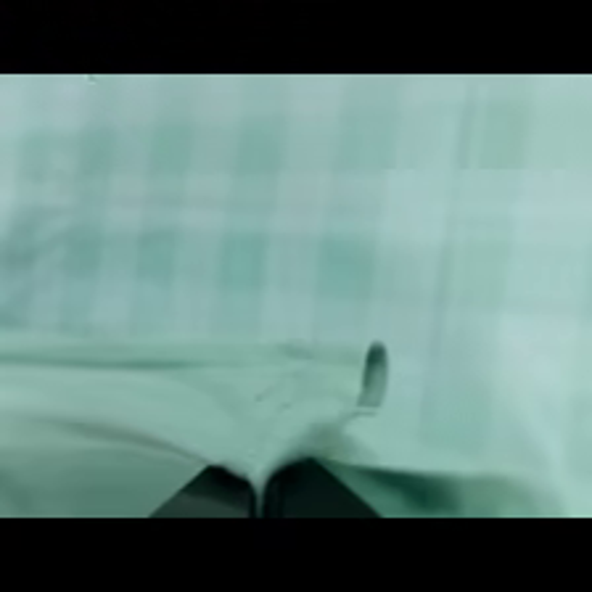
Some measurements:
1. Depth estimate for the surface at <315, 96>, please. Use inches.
~16.6 inches
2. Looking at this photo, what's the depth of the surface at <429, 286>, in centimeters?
~36.9 centimeters
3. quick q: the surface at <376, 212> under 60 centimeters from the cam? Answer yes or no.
Yes
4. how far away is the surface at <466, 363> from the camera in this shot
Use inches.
~13.9 inches
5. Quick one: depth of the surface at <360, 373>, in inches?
~15.1 inches
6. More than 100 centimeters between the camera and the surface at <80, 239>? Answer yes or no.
No
